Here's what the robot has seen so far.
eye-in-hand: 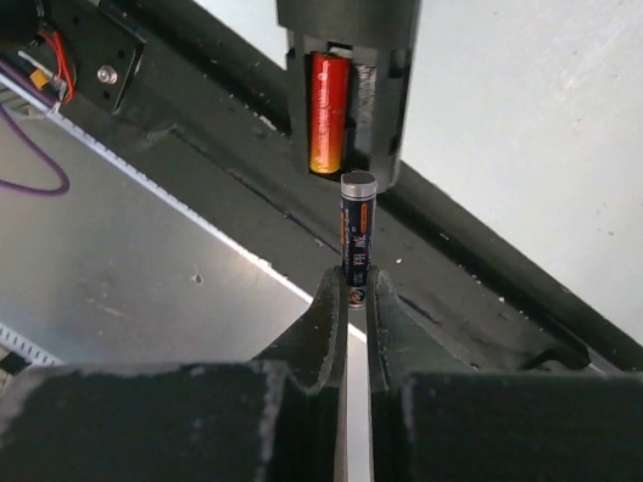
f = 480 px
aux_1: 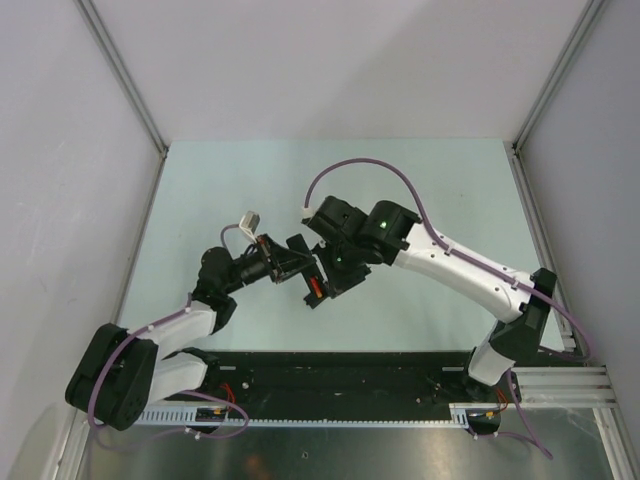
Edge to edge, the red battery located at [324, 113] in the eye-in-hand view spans 0.4 in.
